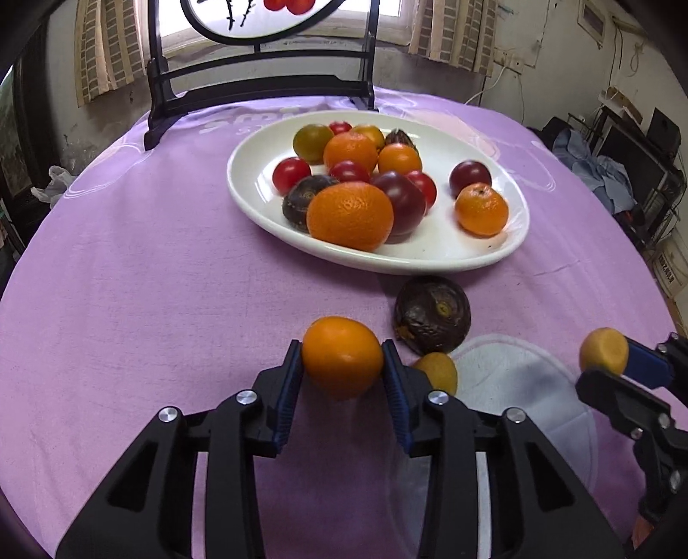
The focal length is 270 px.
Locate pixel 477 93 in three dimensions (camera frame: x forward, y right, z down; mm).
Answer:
(796, 583, -806)

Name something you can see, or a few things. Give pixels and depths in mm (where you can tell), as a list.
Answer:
- white plate [434, 254]
- dark wrinkled fruit [432, 315]: 122 mm
- small yellow fruit [437, 372]: 107 mm
- small orange fruit [342, 357]: 99 mm

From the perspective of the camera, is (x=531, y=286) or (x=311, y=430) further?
(x=531, y=286)

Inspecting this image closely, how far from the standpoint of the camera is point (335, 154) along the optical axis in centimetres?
19.2

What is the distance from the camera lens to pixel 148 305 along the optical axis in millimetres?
132

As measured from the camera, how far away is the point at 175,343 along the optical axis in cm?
12.2

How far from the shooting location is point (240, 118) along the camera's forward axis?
0.31 metres

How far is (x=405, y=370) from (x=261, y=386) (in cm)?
5.4

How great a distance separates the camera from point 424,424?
0.07 metres

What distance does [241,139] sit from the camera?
10.25 inches

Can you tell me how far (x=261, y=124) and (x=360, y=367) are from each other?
0.33 m

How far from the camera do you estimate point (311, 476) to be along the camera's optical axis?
0.09 meters

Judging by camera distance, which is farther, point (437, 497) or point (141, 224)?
point (141, 224)

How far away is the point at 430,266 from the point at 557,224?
9.49 inches

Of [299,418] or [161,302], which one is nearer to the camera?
[299,418]

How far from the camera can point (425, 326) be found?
11.8cm

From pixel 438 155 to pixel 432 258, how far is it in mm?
168

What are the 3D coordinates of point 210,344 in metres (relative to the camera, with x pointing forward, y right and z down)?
(0.125, -0.068, 0.032)
